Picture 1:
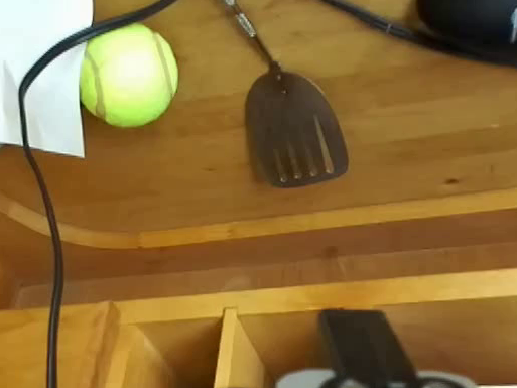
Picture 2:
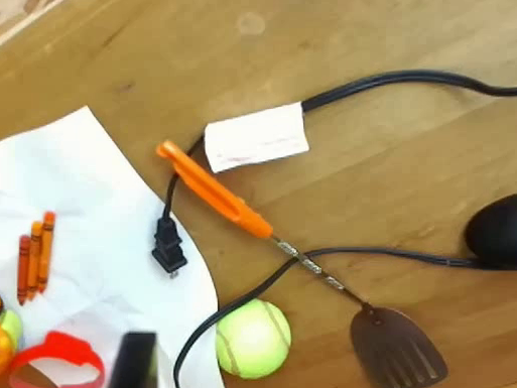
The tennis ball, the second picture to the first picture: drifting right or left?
left
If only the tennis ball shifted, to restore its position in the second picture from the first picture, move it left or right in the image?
right
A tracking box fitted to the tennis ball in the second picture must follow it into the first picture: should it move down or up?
up
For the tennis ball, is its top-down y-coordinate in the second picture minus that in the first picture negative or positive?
positive
